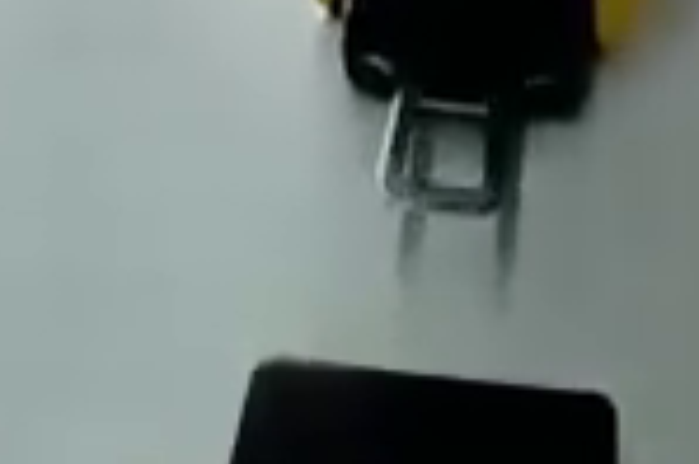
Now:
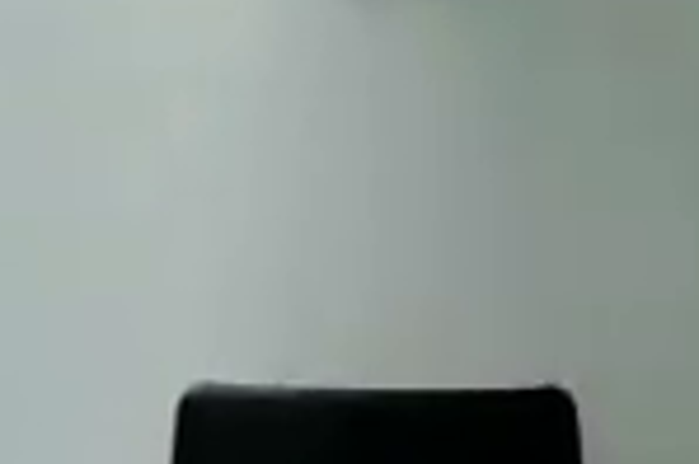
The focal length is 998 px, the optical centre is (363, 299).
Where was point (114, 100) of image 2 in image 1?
[207, 134]
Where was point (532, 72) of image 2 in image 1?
[603, 146]
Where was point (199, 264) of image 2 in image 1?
[272, 288]
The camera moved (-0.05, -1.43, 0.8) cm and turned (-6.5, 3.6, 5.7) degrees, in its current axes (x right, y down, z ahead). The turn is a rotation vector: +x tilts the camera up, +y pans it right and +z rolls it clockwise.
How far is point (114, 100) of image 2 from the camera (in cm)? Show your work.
In image 1: (207, 134)
Lens distortion: too large to triangulate
Depth by eye: about 19.3 cm
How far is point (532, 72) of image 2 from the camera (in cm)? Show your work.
In image 1: (603, 146)
Lens distortion: too large to triangulate
Depth by eye: about 19.4 cm
